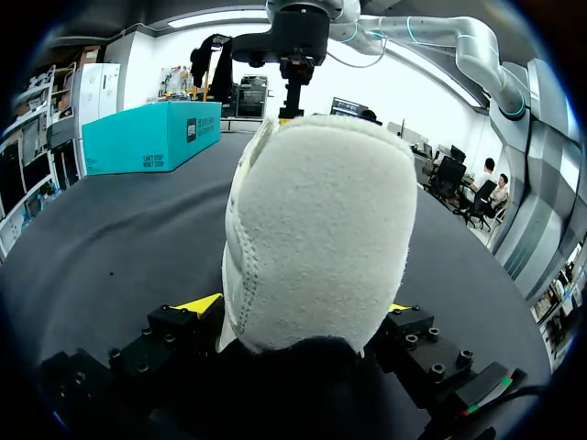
- Looking at this photo, is the spot at pixel (157, 88) farther from the camera than the spot at pixel (129, 215)?
- yes
- Tell me if the spot at pixel (400, 219) is nearer to the camera than 2 cm.
- no
- Please tell me whether the spot at pixel (421, 162) or the spot at pixel (280, 241) is farther from the camera.
- the spot at pixel (421, 162)
- How much further away from here is the spot at pixel (153, 100) than the spot at pixel (187, 246)?
- about 197.5 cm
- I want to know how far the spot at pixel (157, 88) is from the spot at pixel (400, 219).
- about 384.8 cm
- The spot at pixel (421, 162) and the spot at pixel (153, 100): distance?
- about 476.1 cm
